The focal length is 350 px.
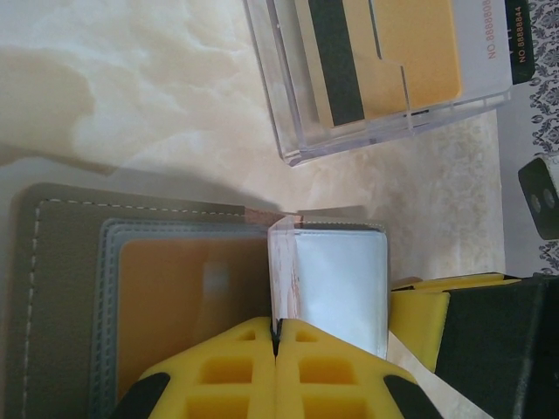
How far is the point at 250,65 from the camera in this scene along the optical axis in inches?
5.00

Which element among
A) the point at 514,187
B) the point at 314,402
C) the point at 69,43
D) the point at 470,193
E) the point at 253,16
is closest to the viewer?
the point at 314,402

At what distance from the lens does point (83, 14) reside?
0.084 metres

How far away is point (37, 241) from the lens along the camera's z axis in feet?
0.240

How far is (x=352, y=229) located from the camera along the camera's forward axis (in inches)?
6.07

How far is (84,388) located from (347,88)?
131 millimetres

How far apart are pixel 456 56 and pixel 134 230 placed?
125mm

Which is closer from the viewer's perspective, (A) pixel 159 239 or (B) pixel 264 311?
(A) pixel 159 239

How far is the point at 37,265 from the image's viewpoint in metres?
0.073

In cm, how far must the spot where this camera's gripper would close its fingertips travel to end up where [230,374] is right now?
2.4

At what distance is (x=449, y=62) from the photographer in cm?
12.4

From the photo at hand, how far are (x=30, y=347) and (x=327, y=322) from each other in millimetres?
102

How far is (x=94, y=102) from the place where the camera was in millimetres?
85

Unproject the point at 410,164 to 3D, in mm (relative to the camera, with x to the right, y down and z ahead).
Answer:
(95, -33, 239)

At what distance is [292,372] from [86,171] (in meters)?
0.066

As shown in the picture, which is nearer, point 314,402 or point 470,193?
point 314,402

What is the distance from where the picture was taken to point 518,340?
13.5cm

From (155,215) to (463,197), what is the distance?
13.12 inches

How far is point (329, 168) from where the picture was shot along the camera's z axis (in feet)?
0.535

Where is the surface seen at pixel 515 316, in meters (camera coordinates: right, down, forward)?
(0.097, 0.042, 0.136)

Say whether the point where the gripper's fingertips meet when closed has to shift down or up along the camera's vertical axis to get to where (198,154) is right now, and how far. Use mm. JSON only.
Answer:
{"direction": "up", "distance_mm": 52}

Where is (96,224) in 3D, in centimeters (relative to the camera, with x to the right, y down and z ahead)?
(-4.2, 0.3, 8.1)

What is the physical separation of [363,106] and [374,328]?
0.322 feet

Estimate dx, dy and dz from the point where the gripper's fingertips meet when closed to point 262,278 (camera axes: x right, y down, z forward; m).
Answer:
(-0.005, -0.012, 0.026)

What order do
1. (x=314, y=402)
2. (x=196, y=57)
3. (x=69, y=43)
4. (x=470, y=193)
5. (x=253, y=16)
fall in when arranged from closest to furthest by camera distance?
1. (x=314, y=402)
2. (x=69, y=43)
3. (x=196, y=57)
4. (x=253, y=16)
5. (x=470, y=193)

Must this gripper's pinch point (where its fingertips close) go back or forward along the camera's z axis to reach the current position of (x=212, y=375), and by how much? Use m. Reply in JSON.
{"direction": "back", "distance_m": 0.023}
